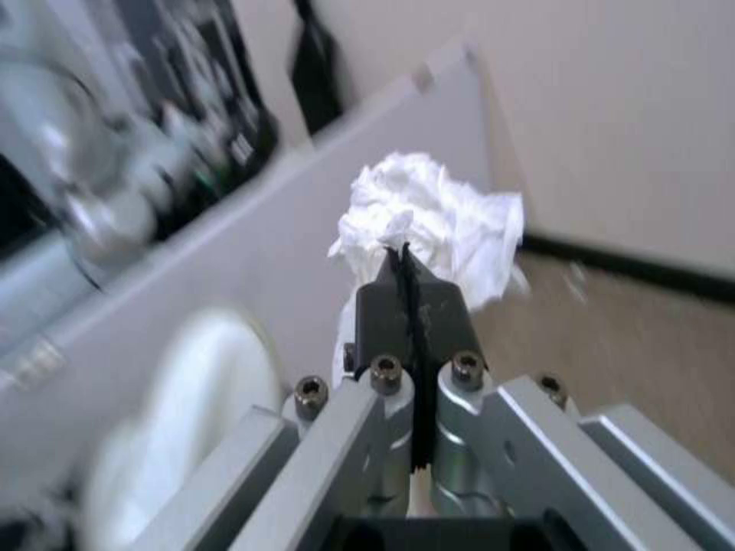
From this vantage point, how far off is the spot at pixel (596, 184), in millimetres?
I'd estimate 711 millimetres.
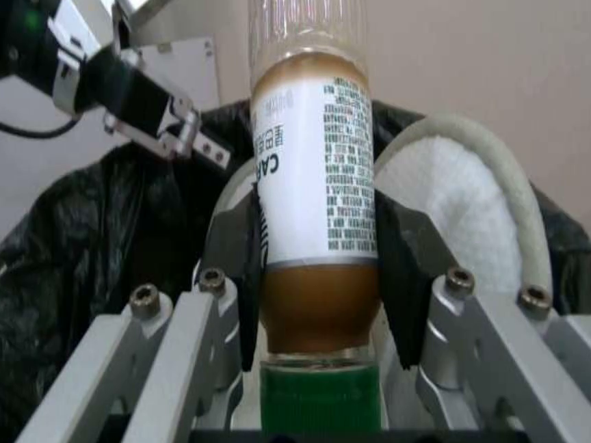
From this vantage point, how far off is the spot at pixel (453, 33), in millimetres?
I'd estimate 586 millimetres.
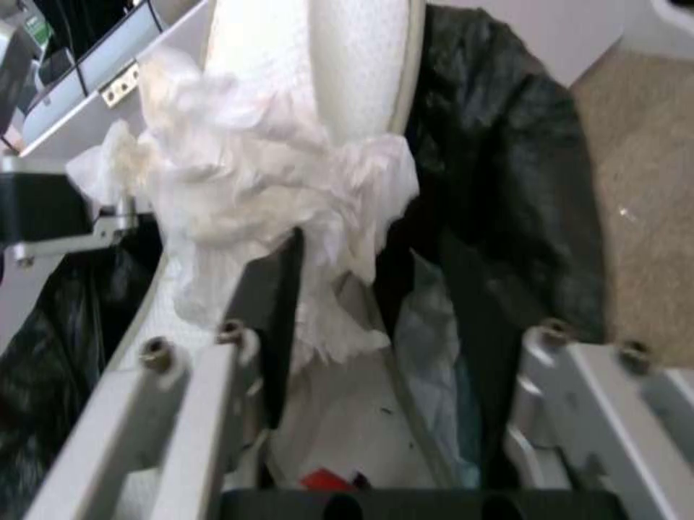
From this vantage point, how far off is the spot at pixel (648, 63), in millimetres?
I'd estimate 630 millimetres.
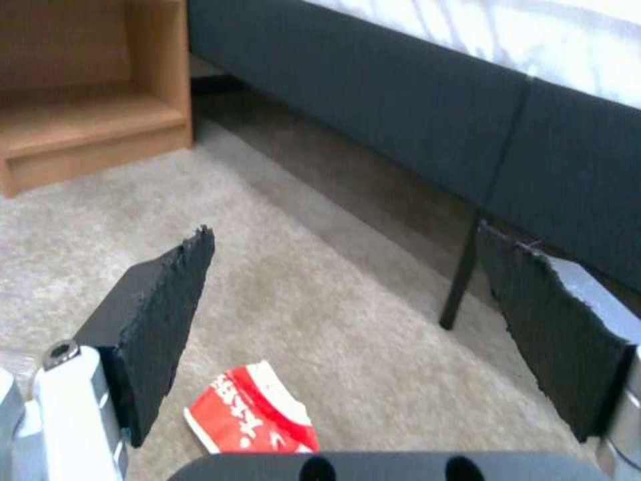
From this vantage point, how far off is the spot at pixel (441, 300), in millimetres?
I'd estimate 627 millimetres.
